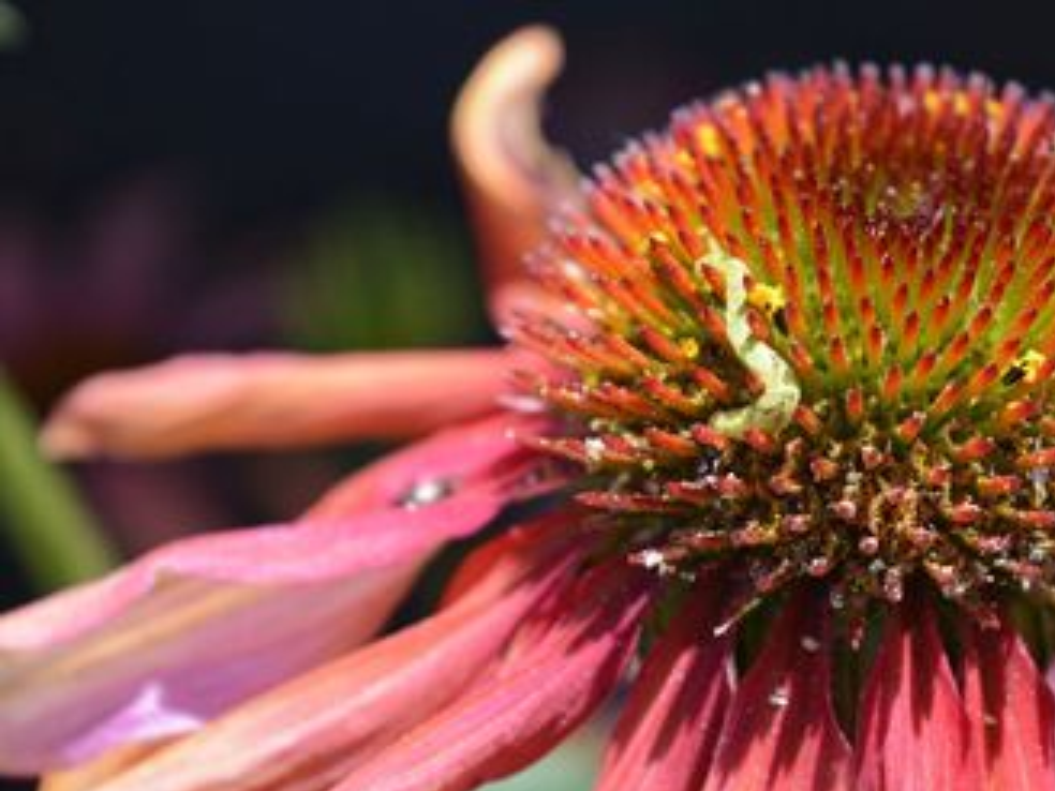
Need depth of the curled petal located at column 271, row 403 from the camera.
The curled petal located at column 271, row 403 sits 21.7 centimeters from the camera.

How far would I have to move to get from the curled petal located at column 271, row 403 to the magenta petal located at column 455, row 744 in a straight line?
Going straight from the curled petal located at column 271, row 403 to the magenta petal located at column 455, row 744 covers 3.5 centimeters.

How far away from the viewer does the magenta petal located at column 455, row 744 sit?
Along the camera's viewing axis, the magenta petal located at column 455, row 744 is 18.7 centimeters out.

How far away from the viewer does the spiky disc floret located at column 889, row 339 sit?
From the viewpoint of this photo, the spiky disc floret located at column 889, row 339 is 19.6 centimeters away.

